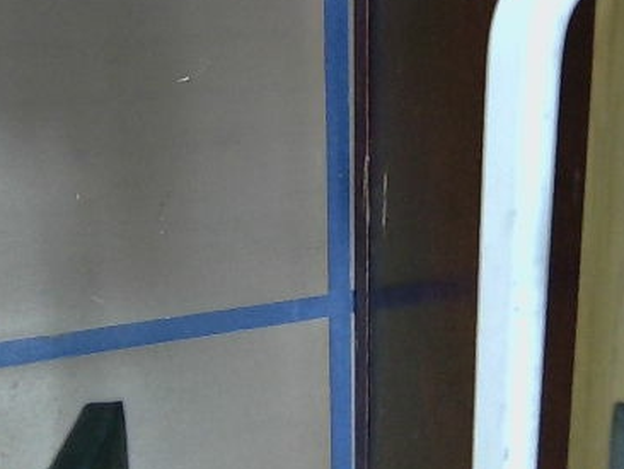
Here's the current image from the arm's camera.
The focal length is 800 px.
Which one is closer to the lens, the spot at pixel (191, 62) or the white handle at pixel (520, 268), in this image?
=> The white handle at pixel (520, 268) is nearer.
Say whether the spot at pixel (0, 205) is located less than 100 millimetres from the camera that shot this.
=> Nope
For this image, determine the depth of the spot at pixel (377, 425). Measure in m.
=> I'd estimate 0.343 metres.
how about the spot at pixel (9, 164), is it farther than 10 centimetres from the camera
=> Yep
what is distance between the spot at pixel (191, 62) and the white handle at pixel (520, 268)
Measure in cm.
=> About 18.2 centimetres.
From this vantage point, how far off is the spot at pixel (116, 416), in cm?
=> It's about 13.7 centimetres away.
